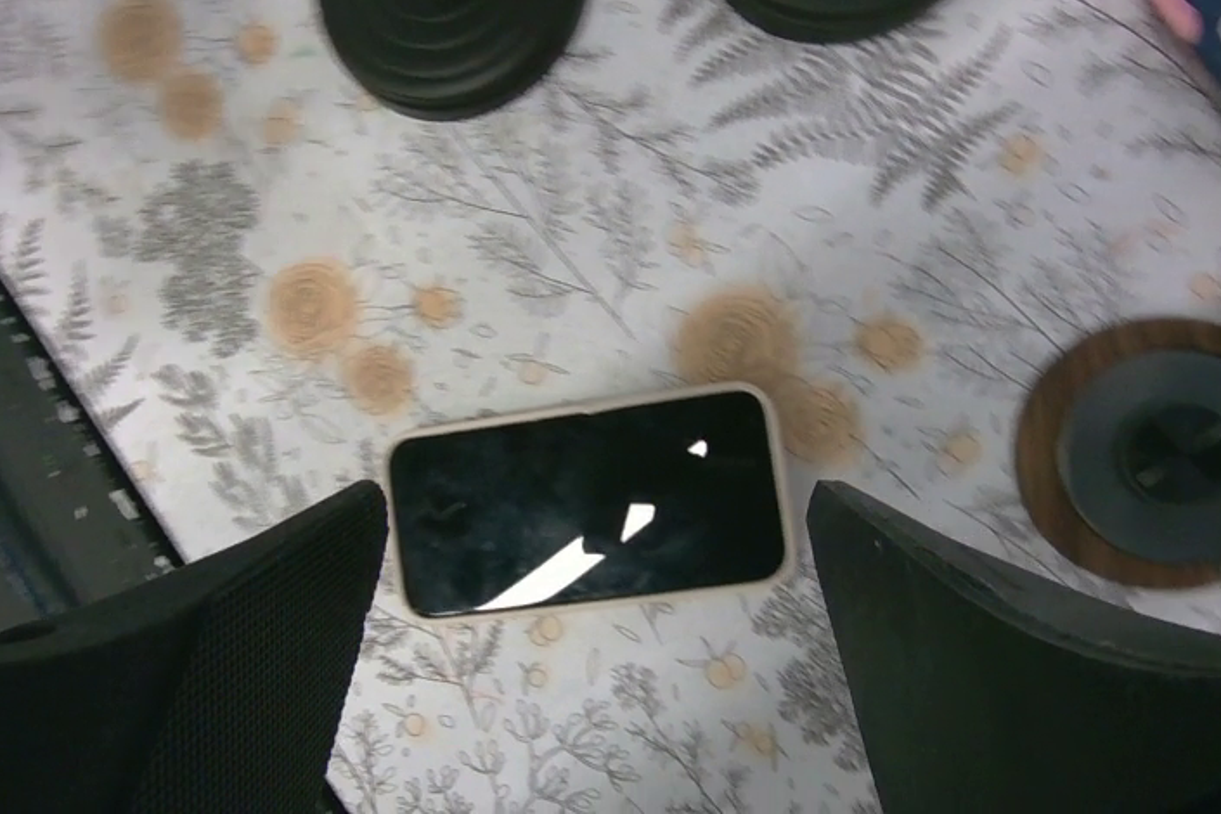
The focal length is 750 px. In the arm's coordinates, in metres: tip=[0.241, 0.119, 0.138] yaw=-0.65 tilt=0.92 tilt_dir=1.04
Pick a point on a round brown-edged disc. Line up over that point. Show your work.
Round brown-edged disc: at (1149, 336)
Going straight down, the gripper lands at: (657, 468)
Gap right in the image: about 0.167 m
Gap up in the image: about 0.044 m
Image right, in the arm's axes = (cos(yaw), sin(yaw)) = (cos(-0.65), sin(-0.65)) = (0.796, -0.605)
Image up, in the arm's axes = (-sin(yaw), cos(yaw)) = (0.605, 0.796)
Move = gap right * image right + gap up * image up = 0.167 * (0.796, -0.605) + 0.044 * (0.605, 0.796) = (0.160, -0.066) m
Target = tip + move = (0.241, 0.119) + (0.160, -0.066) = (0.401, 0.053) m
Length of the move = sqrt(0.160^2 + (-0.066)^2) = 0.173 m
Lined up already (within 0.02 m)? 0.173 >= 0.02, so no
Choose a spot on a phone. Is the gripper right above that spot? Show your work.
Phone: at (593, 503)
Going straight down, the gripper lands at: (657, 468)
Gap right in the image: about -0.025 m
Gap up in the image: about -0.012 m
Image right, in the arm's axes = (cos(yaw), sin(yaw)) = (cos(-0.65), sin(-0.65)) = (0.796, -0.605)
Image up, in the arm's axes = (-sin(yaw), cos(yaw)) = (0.605, 0.796)
Move = gap right * image right + gap up * image up = -0.025 * (0.796, -0.605) + (-0.012) * (0.605, 0.796) = (-0.027, 0.006) m
Target = tip + move = (0.241, 0.119) + (-0.027, 0.006) = (0.214, 0.125) m
Length of the move = sqrt((-0.027)^2 + 0.006^2) = 0.028 m
Lined up (within 0.02 m)? 0.028 >= 0.02, so no
